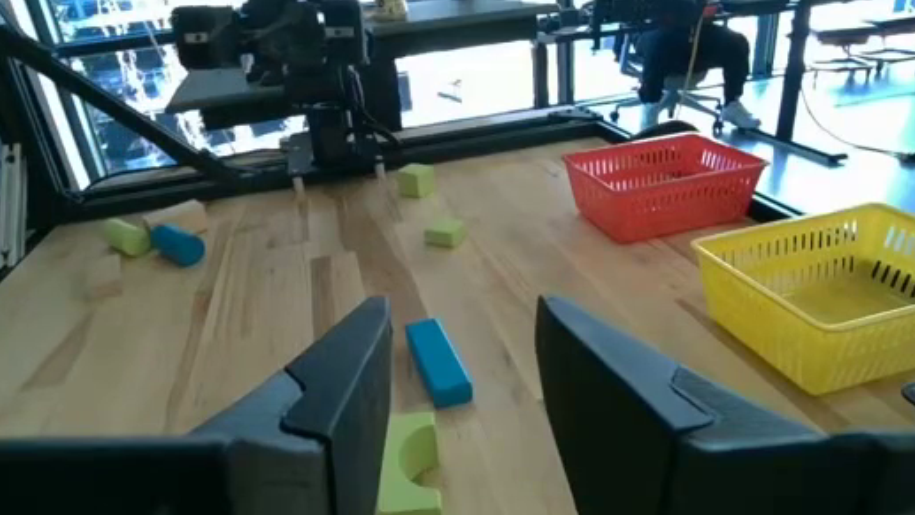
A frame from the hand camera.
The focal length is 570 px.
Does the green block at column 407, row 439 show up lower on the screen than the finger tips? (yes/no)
Yes.
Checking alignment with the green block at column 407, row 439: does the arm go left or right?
Horizontally, the green block at column 407, row 439 is offset from the gripper to the left.
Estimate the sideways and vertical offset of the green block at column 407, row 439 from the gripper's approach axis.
The sideways and vertical offset from the gripper's axis to the green block at column 407, row 439 is 1.3 cm to the left and 15.0 cm down.
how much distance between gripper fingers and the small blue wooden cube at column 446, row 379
The separation between the fingertips and the small blue wooden cube at column 446, row 379 measures 25.0 cm.
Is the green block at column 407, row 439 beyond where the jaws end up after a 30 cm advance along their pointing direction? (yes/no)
no
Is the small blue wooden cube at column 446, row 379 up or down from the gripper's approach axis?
To aim directly at the small blue wooden cube at column 446, row 379, the end effector must shift, in its own frame, down.
